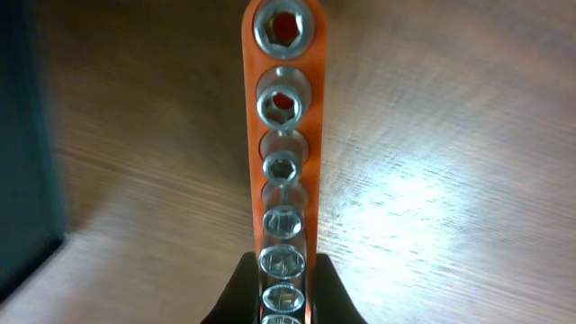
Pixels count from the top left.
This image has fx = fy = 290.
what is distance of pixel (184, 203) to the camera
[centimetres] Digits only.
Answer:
11.8
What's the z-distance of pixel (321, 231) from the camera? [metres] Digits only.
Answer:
0.117
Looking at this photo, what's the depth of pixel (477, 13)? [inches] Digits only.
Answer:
2.8
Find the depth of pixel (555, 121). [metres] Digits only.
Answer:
0.083
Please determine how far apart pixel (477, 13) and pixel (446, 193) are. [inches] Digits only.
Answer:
2.2
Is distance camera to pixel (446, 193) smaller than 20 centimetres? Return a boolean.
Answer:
true
